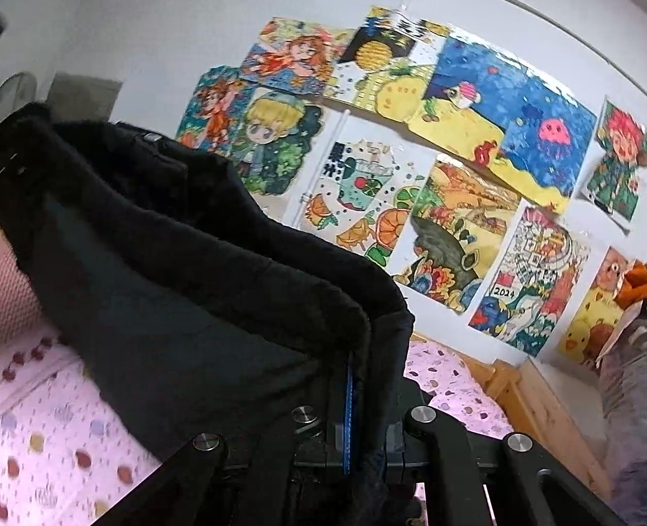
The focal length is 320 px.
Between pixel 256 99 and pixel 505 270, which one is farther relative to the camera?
pixel 256 99

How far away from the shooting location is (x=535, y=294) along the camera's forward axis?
0.741 meters

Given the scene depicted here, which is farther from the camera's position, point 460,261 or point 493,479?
point 460,261

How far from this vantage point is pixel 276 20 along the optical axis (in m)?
0.801

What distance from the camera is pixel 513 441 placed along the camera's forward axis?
59 millimetres

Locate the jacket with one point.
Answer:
(190, 293)

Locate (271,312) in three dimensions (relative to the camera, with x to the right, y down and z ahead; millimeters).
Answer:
(-22, 20, 130)

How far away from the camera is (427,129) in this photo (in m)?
0.744

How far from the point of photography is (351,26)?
0.750 m

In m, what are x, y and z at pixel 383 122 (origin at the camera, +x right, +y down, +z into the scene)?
(0.151, -0.374, 0.779)

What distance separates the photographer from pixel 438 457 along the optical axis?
0.058 meters

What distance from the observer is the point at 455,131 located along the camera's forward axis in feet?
2.384

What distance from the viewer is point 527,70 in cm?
64.2

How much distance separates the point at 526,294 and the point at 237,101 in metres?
1.020

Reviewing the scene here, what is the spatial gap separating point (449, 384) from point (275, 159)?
72.9 cm

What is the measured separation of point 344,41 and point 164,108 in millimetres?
667

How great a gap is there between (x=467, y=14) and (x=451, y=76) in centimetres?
24.7

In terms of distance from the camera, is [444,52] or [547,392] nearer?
[547,392]
